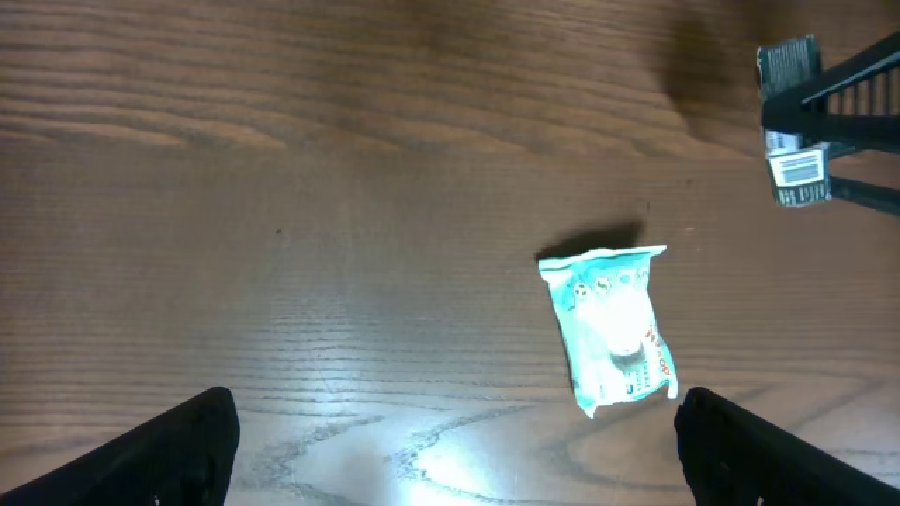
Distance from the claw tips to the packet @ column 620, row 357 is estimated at two hundred fifty-six millimetres.
